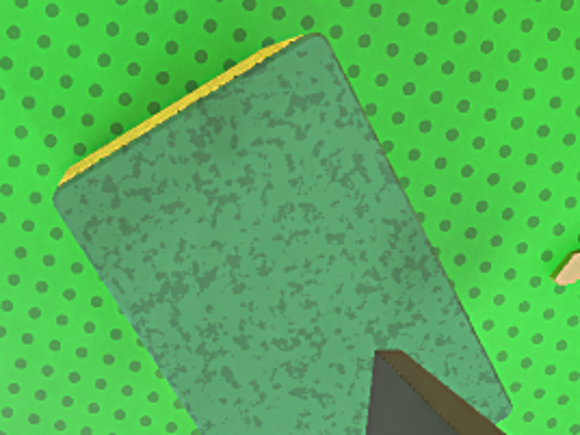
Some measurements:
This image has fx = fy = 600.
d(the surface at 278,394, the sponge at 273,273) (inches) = 1.2
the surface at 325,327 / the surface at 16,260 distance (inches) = 3.4
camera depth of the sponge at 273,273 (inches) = 5.4
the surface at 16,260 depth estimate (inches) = 6.1
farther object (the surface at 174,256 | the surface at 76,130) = surface at 76,130
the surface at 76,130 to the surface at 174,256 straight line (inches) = 2.0
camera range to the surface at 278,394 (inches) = 5.6
